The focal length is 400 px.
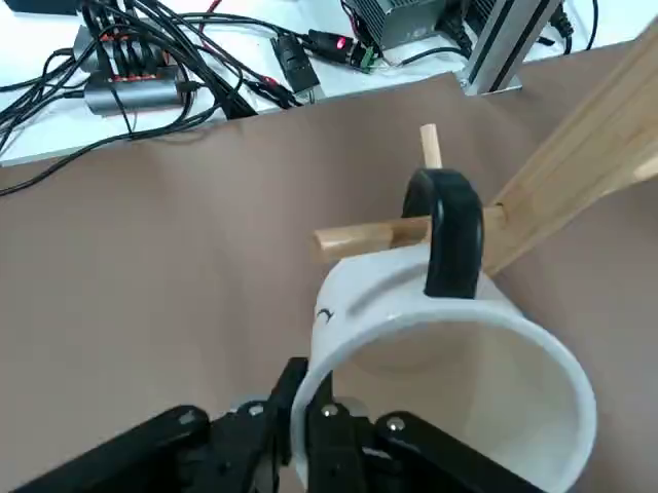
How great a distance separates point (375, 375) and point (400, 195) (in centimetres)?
25.1

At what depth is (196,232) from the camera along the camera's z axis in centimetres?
38.9

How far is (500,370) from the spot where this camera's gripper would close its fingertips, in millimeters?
81

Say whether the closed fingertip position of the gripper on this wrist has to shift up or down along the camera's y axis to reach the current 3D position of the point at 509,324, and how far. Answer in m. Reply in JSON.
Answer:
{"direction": "up", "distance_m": 0.031}

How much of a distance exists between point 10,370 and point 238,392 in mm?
194

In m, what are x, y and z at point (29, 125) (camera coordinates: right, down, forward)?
(-0.329, -0.138, 0.431)

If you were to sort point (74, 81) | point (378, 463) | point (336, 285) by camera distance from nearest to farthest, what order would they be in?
point (378, 463) < point (336, 285) < point (74, 81)

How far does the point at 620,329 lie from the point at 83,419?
1.580 feet

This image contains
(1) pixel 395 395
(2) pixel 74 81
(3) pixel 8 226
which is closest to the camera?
(1) pixel 395 395

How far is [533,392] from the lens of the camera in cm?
14.9

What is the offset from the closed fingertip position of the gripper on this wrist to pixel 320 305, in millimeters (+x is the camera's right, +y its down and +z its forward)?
(4, -30, 2)

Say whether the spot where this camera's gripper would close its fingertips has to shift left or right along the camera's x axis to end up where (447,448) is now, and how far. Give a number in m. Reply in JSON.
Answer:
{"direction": "right", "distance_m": 0.036}

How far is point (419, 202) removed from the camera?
13.9cm

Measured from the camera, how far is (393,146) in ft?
1.43

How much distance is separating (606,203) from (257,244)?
1.209 feet

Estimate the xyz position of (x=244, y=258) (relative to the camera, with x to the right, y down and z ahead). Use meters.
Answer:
(-0.083, 0.006, 0.381)

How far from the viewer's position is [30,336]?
1.136ft

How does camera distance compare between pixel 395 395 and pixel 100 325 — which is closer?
pixel 395 395

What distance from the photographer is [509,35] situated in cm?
39.1

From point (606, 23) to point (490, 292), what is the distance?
23.64 inches

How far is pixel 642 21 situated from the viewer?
528 mm

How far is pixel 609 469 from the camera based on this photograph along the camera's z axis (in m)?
0.33

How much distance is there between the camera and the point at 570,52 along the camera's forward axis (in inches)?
19.83

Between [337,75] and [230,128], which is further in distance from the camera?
[337,75]

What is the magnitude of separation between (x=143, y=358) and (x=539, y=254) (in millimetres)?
385

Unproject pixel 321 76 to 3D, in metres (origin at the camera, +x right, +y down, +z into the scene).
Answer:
(-0.011, -0.212, 0.479)
